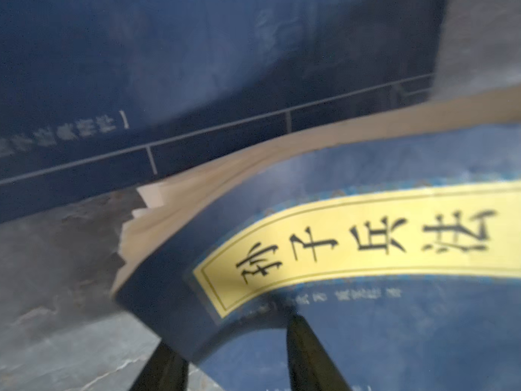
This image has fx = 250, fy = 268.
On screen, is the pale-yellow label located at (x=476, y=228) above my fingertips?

yes

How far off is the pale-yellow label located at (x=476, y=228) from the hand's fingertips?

79mm

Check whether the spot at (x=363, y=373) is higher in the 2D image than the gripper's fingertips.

no

